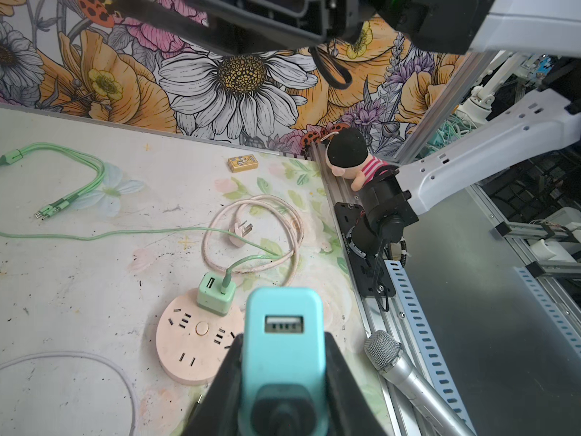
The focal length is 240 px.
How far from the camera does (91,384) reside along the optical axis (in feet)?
0.856

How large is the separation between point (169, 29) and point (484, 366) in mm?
585

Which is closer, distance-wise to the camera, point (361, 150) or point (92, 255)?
point (92, 255)

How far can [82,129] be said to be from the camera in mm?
460

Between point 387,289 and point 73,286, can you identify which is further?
point 387,289

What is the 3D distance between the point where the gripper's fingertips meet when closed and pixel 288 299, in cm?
2.7

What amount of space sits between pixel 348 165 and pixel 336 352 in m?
0.519

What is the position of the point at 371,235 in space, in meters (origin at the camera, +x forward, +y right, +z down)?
(0.436, 0.142, 0.028)

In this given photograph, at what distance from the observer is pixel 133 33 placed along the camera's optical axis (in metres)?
0.444

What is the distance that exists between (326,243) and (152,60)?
491 mm

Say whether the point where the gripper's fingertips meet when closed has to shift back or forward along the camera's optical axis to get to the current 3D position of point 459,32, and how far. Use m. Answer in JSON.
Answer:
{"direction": "forward", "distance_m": 0.105}

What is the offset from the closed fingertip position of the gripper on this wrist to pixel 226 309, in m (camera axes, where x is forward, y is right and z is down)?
(0.201, -0.074, 0.055)

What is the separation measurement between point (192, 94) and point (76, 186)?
29.2 centimetres

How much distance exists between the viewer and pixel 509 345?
462 mm

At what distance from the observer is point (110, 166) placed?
0.430 metres

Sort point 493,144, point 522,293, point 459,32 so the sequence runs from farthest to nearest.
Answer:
point 522,293 > point 493,144 > point 459,32

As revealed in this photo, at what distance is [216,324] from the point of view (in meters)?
0.306

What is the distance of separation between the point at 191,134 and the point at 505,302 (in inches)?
31.23

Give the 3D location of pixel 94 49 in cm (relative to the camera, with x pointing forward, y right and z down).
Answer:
(45.3, -38.0, -30.6)

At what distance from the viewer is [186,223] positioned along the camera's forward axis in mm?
409

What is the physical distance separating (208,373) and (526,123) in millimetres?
468

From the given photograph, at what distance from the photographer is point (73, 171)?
15.85 inches

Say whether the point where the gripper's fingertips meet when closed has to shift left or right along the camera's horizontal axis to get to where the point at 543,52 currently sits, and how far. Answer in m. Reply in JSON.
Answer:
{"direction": "right", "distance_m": 0.245}

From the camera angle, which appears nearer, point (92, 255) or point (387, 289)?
point (92, 255)

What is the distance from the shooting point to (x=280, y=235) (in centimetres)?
45.5

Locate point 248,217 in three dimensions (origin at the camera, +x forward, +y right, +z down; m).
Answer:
(0.456, -0.080, -0.001)

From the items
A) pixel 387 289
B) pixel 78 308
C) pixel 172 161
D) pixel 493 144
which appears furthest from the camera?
pixel 172 161
